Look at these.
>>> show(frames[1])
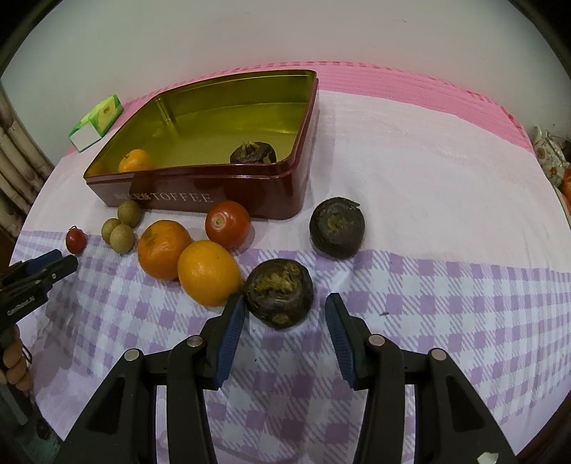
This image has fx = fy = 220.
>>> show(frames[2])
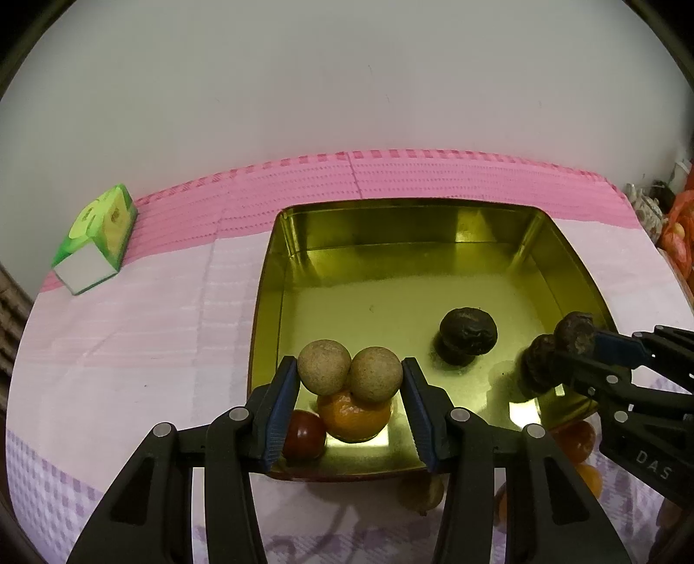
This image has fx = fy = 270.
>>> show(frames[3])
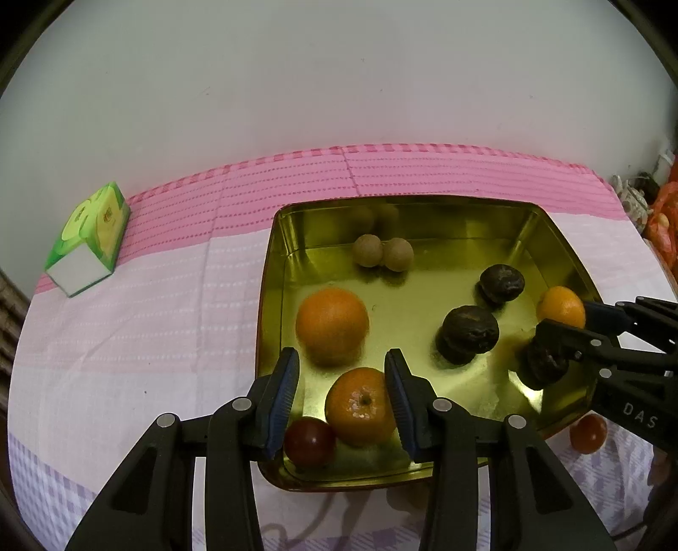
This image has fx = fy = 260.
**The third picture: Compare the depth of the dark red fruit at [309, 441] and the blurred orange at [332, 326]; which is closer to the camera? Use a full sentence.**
The dark red fruit at [309, 441] and the blurred orange at [332, 326] differ in depth, and the closer of them is the dark red fruit.

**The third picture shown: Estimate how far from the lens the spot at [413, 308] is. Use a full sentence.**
The spot at [413, 308] is at a depth of 18.4 centimeters.

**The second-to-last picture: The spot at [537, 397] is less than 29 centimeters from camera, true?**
yes

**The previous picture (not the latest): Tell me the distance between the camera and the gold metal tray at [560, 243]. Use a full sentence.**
Looking through the camera, the gold metal tray at [560, 243] is about 17.3 centimeters away.

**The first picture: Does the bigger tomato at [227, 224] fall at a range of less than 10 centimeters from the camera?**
no

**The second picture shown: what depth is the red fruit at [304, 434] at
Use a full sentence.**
From the lens, the red fruit at [304, 434] is about 11.9 centimeters away.

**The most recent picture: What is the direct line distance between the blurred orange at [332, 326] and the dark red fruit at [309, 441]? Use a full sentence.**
distance from the blurred orange at [332, 326] to the dark red fruit at [309, 441] is roughly 6.2 centimeters

